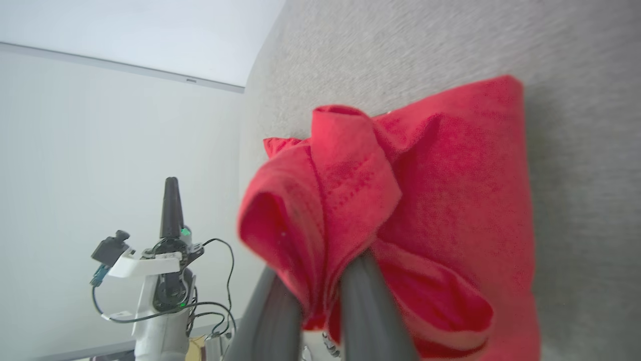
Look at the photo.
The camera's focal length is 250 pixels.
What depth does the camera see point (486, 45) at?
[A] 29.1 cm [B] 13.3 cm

[B]

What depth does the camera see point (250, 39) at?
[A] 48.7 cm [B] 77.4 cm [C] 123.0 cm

[B]

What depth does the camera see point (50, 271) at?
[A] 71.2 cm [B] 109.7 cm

[A]

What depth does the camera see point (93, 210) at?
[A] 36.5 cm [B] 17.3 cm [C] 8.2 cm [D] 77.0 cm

[D]

